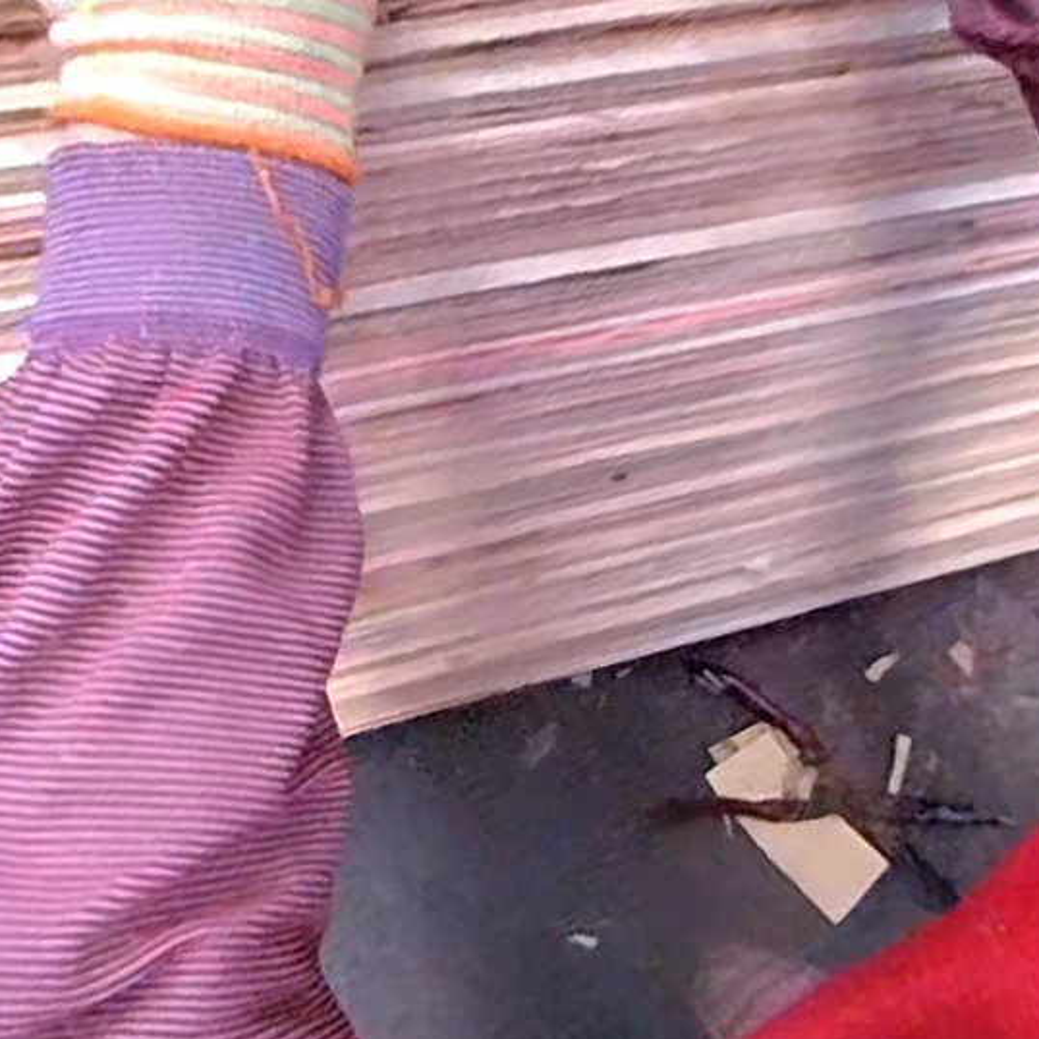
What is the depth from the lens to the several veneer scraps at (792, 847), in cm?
91.0
